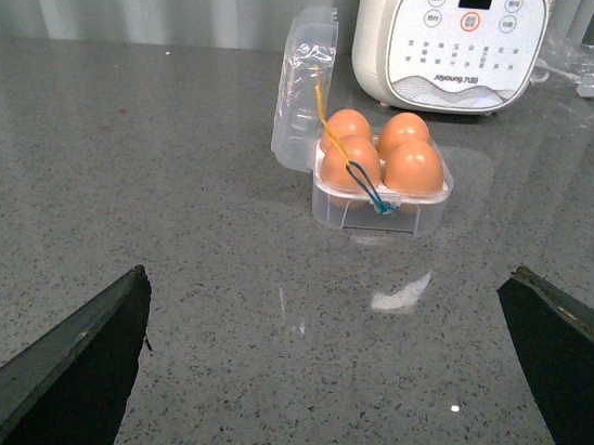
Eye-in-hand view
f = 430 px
Please state the horizontal and vertical adjustment that aligns the gripper's axis with the white appliance at pixel 456,1.
A. left 6.2 inches, then up 0.8 inches
B. right 6.2 inches, then up 0.8 inches
C. right 6.2 inches, then down 0.8 inches
D. left 6.2 inches, then down 0.8 inches
B
How much distance separates the camera from the white appliance at pixel 456,1?
A. 31.6 inches
B. 16.5 inches
B
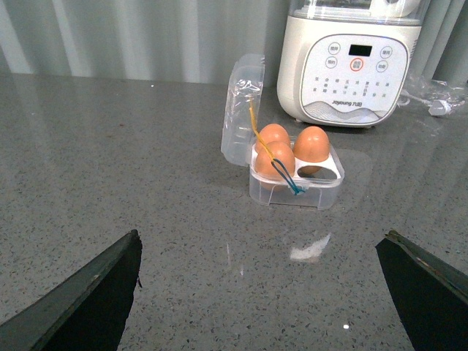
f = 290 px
Please state the horizontal and vertical adjustment that aligns the gripper's axis with the white appliance at pixel 348,49.
A. right 6.2 inches, then up 0.9 inches
B. right 6.2 inches, then down 0.9 inches
C. left 6.2 inches, then up 0.9 inches
D. left 6.2 inches, then down 0.9 inches
A
How much distance separates the camera from the white appliance at pixel 348,49?
A. 16.5 inches
B. 27.4 inches
A
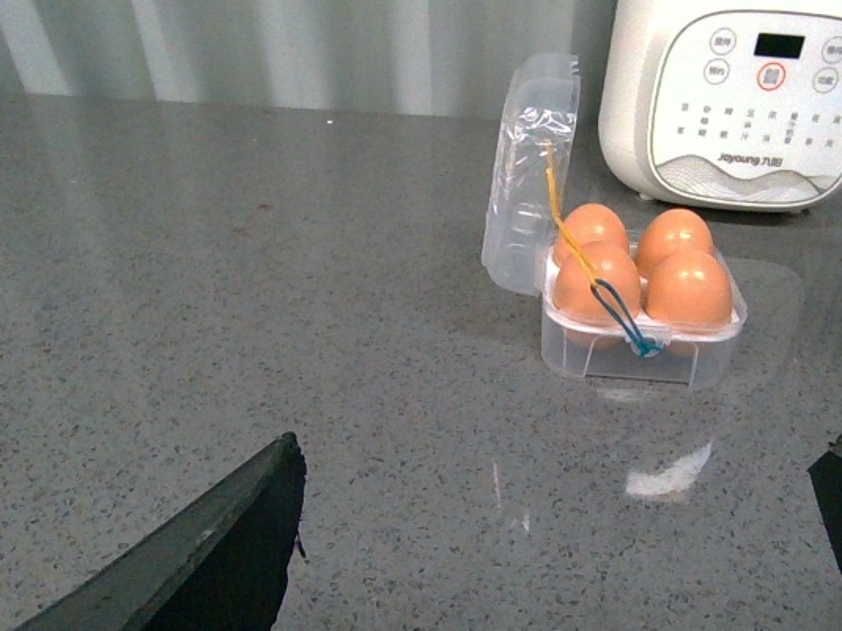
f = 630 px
Please state the horizontal and vertical adjustment that aligns the gripper's axis with the white appliance at pixel 749,55.
A. left 6.2 inches, then up 0.6 inches
B. right 6.2 inches, then up 0.6 inches
B
How much distance separates the camera from the white appliance at pixel 749,55?
A. 16.6 inches
B. 28.9 inches
A
